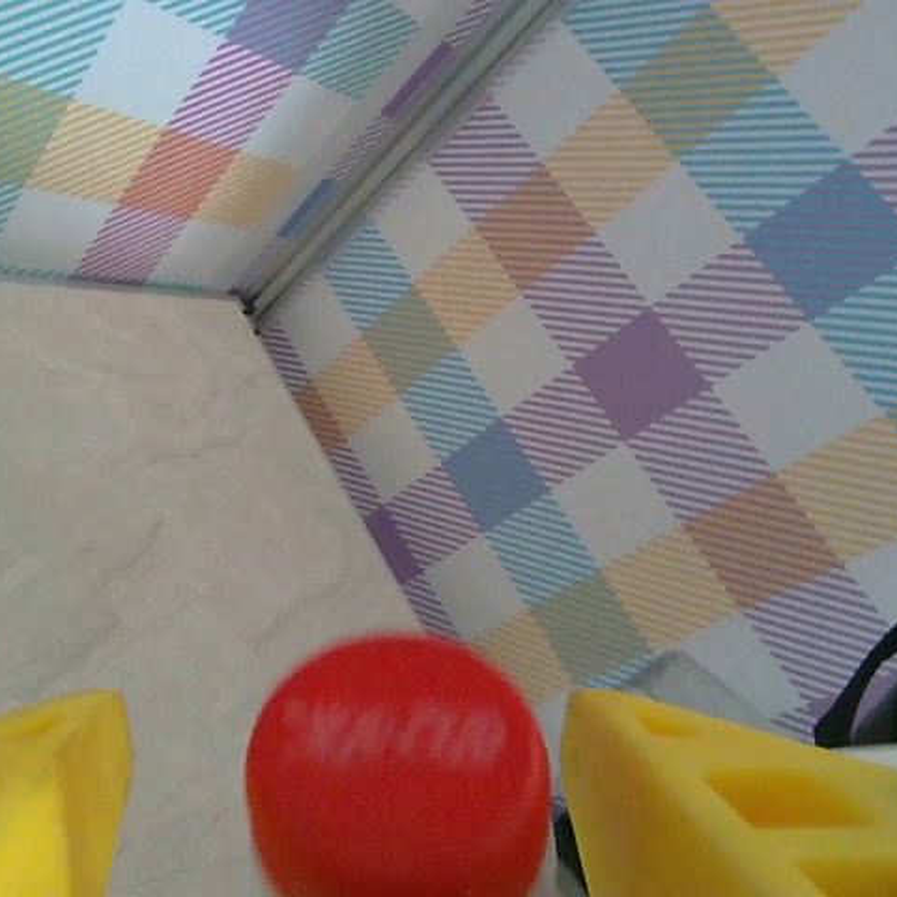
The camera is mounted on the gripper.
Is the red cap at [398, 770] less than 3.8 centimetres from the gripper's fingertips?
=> Yep.
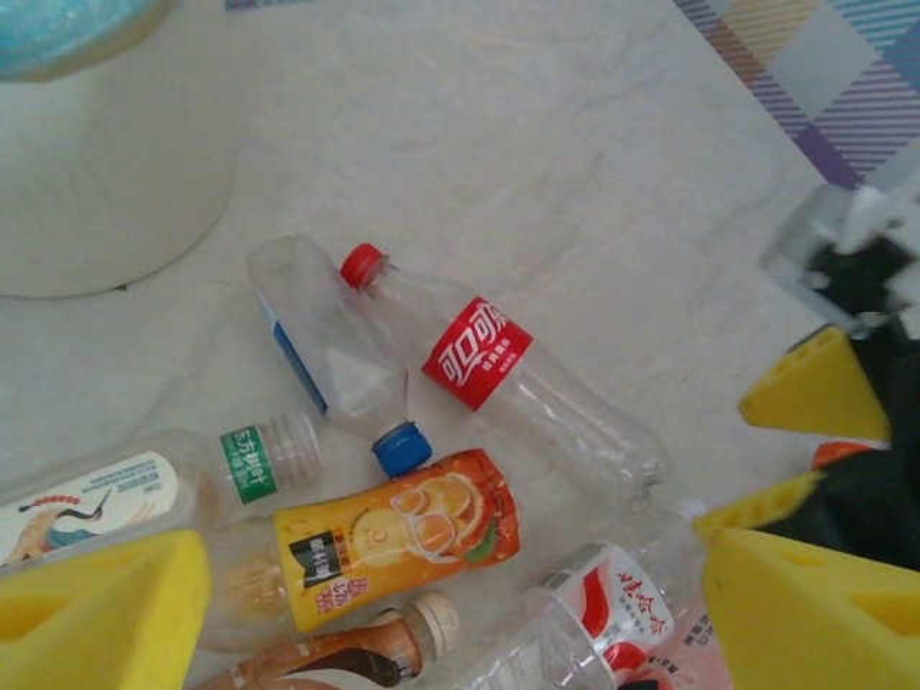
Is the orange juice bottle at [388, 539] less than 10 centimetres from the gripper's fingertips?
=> Nope.
